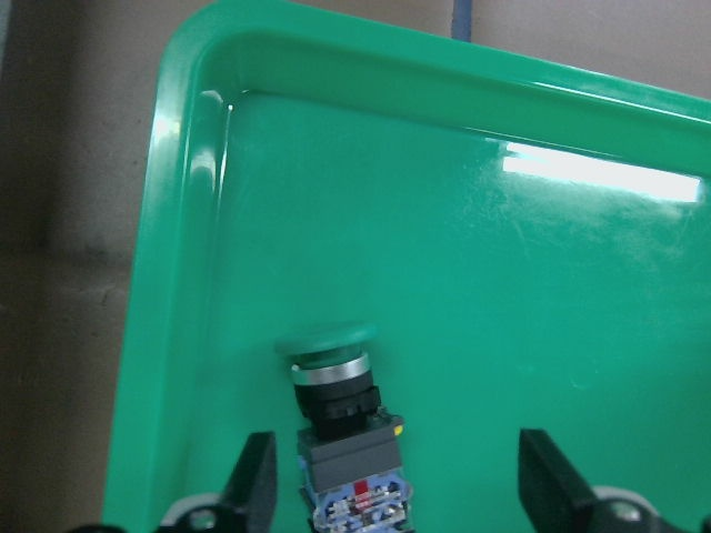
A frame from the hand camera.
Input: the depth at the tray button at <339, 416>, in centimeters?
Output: 18.6 centimeters
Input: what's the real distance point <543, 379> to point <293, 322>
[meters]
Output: 0.118 meters
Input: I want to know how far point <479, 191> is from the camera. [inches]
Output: 9.3 inches
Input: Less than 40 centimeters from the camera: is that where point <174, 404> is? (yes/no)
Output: yes
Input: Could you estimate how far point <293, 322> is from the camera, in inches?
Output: 8.3 inches
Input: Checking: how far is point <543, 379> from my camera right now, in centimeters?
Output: 23.6 centimeters
